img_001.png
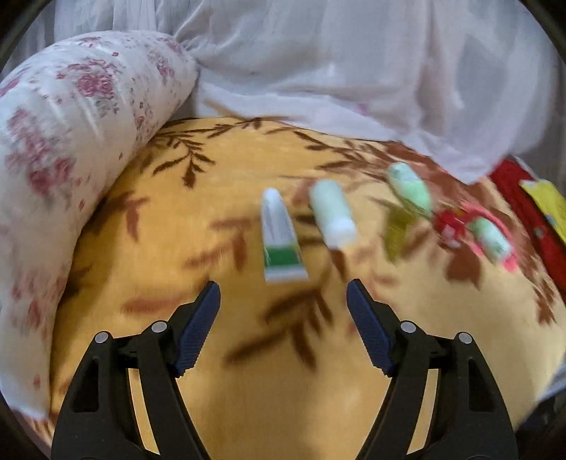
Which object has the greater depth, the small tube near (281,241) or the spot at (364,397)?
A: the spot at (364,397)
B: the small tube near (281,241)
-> B
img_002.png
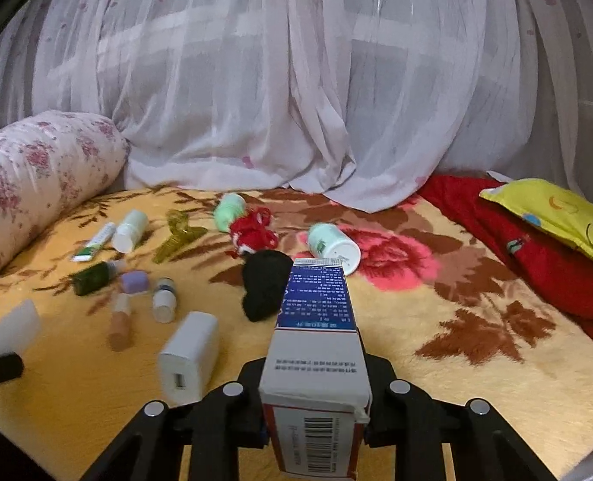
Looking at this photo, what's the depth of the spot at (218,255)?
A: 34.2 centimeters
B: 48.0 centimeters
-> A
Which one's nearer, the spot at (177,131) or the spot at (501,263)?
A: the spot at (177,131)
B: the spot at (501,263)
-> B
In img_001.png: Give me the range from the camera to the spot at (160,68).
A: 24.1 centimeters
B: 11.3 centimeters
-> A
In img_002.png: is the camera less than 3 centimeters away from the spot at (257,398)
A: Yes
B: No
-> B
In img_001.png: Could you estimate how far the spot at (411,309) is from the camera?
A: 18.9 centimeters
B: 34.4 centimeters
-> A
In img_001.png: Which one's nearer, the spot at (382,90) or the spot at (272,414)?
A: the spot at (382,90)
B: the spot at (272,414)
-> B
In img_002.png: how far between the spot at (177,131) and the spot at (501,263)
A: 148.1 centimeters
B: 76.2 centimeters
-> B
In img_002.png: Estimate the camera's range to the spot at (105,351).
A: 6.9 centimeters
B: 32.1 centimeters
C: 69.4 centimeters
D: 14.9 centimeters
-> D
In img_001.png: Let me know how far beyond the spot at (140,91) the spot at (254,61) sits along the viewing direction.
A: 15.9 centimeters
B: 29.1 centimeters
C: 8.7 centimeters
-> A
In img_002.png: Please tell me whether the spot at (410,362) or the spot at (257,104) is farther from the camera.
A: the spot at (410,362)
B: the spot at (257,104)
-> B
